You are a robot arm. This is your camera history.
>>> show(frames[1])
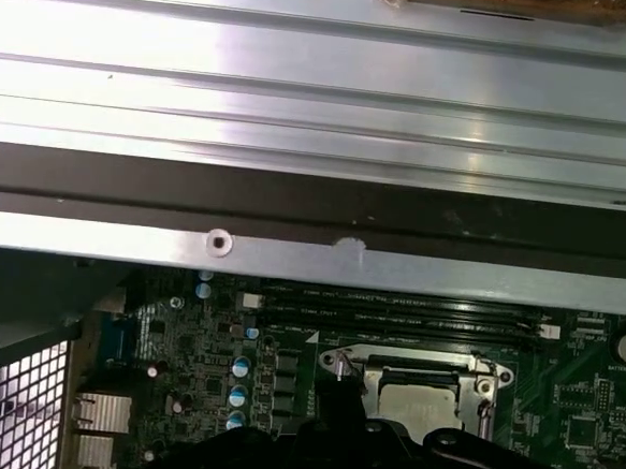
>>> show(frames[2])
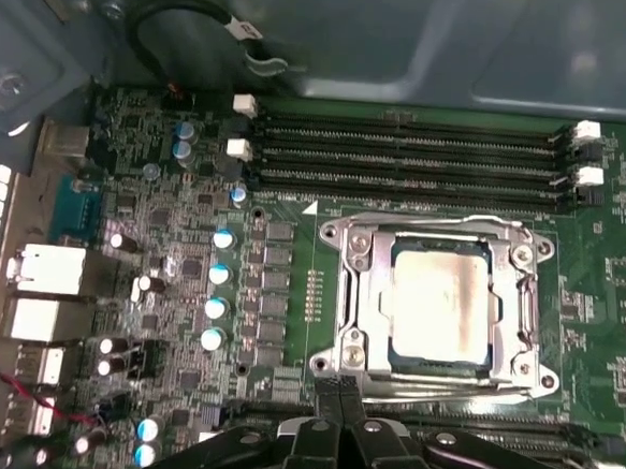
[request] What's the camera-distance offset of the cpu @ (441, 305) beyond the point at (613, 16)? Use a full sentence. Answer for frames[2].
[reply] Depth-wise, the cpu @ (441, 305) exceeds the point at (613, 16) by 3.6 cm.
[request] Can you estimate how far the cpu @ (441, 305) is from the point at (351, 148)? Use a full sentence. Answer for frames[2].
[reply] Going straight from the point at (351, 148) to the cpu @ (441, 305) covers 7.7 cm.
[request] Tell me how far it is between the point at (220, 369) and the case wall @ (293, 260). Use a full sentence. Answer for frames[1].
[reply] distance from the point at (220, 369) to the case wall @ (293, 260) is roughly 16.8 cm
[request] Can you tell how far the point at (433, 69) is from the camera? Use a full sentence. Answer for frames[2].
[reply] The point at (433, 69) has a depth from the camera of 17.3 cm.
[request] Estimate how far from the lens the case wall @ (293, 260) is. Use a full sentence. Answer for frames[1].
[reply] By my estimate, the case wall @ (293, 260) is 7.4 cm from the camera.
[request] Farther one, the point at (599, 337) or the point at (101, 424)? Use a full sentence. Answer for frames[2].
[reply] Of the point at (599, 337) and the point at (101, 424), the one sitting further away is the point at (599, 337).
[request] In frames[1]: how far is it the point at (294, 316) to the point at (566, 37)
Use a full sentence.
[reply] Measured point to point, the point at (294, 316) and the point at (566, 37) are 22.8 cm apart.
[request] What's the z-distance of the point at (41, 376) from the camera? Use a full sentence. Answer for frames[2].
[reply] Measured from the camera, the point at (41, 376) is 15.9 cm away.
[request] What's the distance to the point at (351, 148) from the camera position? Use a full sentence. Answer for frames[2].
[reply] The estimated depth of the point at (351, 148) from the camera is 19.0 cm.
